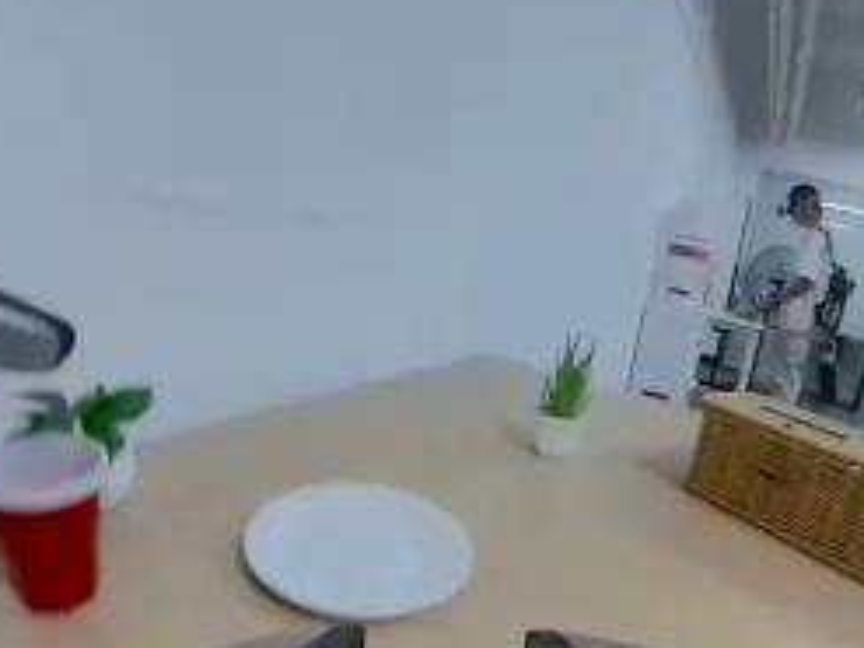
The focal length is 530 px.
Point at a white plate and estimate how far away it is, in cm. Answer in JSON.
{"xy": [358, 544], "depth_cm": 36.4}
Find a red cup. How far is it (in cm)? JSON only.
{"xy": [43, 530], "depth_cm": 22.1}
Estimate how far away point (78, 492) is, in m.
0.230
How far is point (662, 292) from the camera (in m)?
2.510
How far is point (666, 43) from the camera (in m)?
1.862
